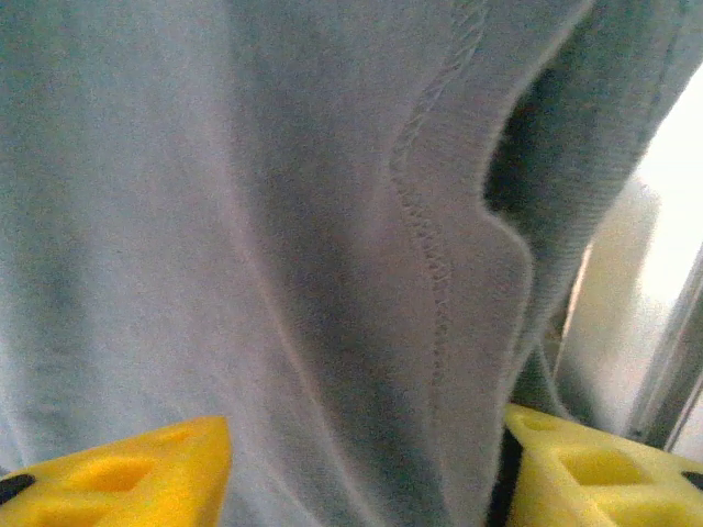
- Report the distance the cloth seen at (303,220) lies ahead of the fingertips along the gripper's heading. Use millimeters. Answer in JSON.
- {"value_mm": 20}
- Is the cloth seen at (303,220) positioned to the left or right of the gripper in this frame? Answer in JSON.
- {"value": "left"}
